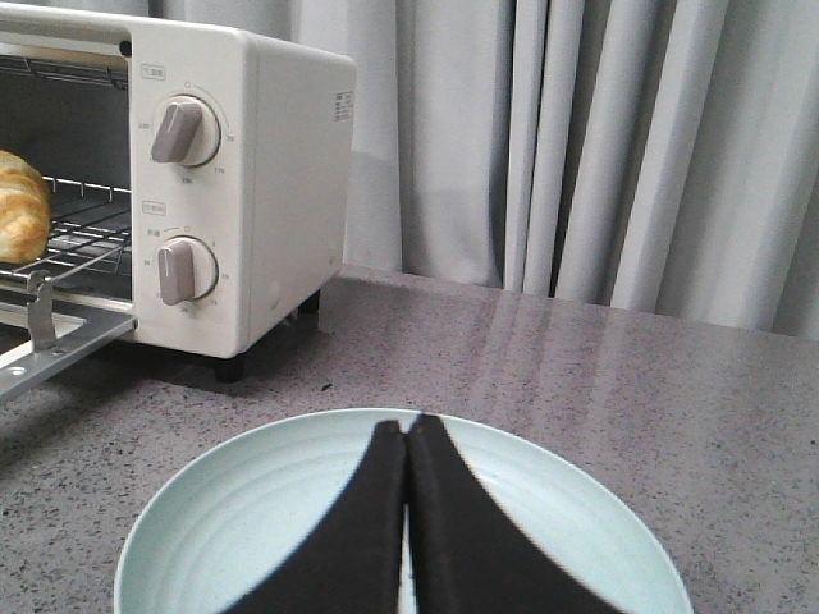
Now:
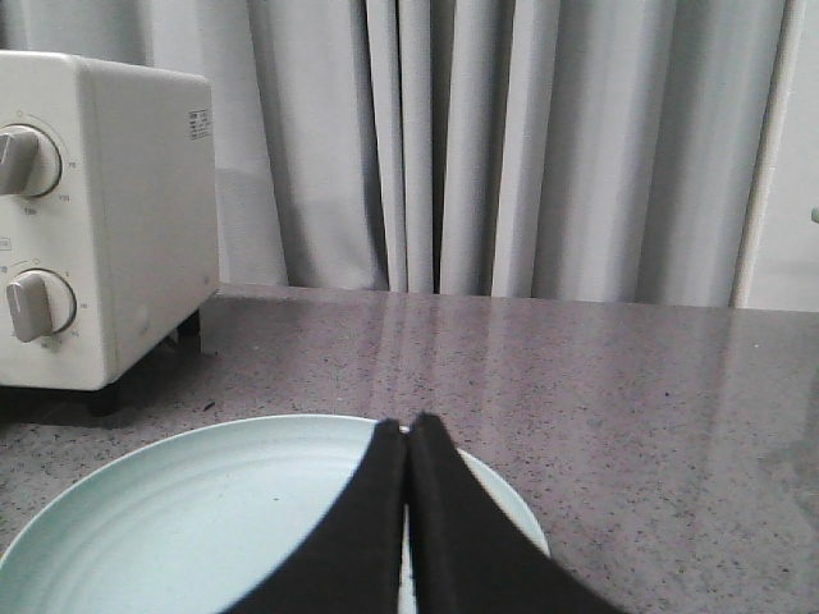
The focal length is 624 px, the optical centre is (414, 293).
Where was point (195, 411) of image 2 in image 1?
[313, 390]
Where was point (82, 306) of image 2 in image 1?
[224, 276]
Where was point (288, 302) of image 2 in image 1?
[402, 289]
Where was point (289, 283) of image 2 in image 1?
[403, 270]
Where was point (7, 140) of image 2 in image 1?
[175, 109]
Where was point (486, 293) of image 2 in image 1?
[606, 303]
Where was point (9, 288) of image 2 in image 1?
[160, 252]
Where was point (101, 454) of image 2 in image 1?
[225, 422]
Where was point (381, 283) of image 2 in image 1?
[496, 280]
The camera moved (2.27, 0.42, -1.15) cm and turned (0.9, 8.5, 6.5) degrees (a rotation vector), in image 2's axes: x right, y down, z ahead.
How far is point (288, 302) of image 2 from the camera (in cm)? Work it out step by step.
Same point in image 1: (402, 289)
Lens distortion: small
Without the rotation = (402, 289) rotated by (-0.9, -8.5, -6.5) degrees = (309, 306)
Shift in x = 309 − 288 = 21 px
Pixels from centre = 309 − 414 = -105 px
Depth = (focal length × move right − pixels from centre × move ahead) / shift = (624 × 2.27 − (-105) × (-1.15)) / 21 = (1416.48 − 120.75) / 21 = 1295.73 / 21 = 61.7 cm
